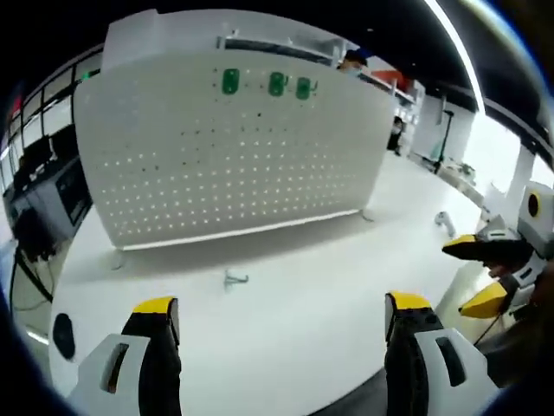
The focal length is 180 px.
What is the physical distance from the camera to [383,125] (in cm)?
39.2

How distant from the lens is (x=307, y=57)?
2020 mm

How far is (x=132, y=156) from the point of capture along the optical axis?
22.7 centimetres

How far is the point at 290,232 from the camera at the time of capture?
438 millimetres

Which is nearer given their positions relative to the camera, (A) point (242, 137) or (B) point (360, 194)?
(A) point (242, 137)

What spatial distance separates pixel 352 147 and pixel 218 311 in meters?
0.440

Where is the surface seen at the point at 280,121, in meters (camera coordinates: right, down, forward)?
(0.003, -0.161, 0.302)

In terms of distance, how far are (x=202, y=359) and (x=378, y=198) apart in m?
0.732

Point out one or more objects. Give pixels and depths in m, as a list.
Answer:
- pegboard [234,156]: 0.309 m
- small hook [234,279]: 0.309 m
- worktop [346,260]: 0.379 m

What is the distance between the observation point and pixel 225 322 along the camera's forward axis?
0.241m

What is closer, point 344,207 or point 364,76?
point 344,207

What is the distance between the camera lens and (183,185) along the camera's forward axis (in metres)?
0.300

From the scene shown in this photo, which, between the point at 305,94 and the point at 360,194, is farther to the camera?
the point at 360,194

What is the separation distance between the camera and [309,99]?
0.293 meters

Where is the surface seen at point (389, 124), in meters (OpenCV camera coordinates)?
(0.304, -0.240, 0.399)

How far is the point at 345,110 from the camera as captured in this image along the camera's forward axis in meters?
0.332

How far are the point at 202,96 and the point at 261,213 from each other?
0.882 ft

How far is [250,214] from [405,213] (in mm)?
575
